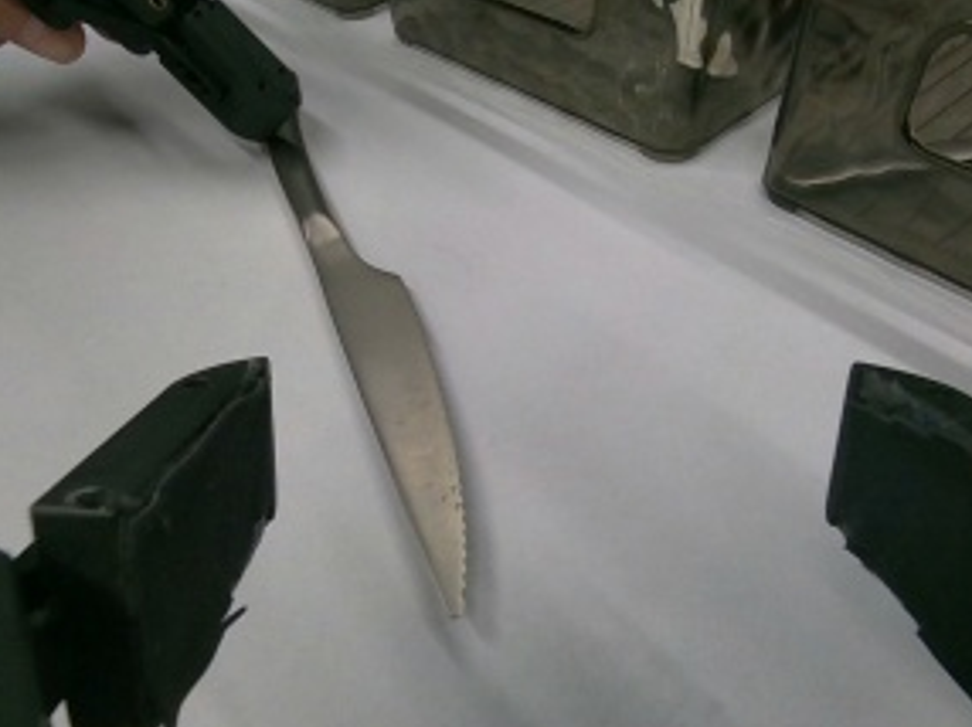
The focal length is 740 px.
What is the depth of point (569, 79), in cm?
24.2
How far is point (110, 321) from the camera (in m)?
0.204
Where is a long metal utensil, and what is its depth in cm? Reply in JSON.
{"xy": [365, 293], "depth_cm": 20.1}
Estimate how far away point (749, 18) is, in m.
0.212
